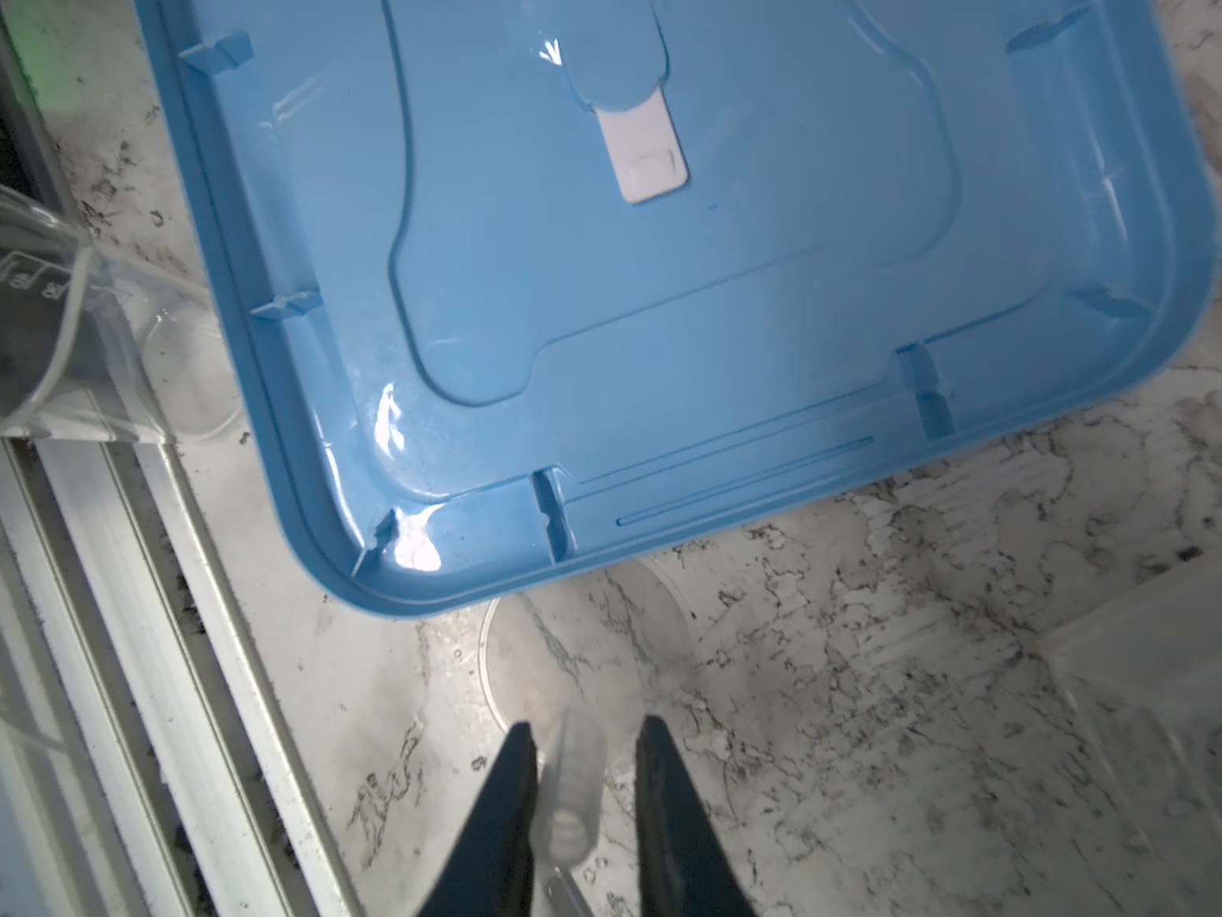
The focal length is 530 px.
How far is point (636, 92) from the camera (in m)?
0.147
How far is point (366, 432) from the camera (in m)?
0.153
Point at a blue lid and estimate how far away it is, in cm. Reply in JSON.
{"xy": [637, 267], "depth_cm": 14.7}
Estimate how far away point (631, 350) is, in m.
0.146
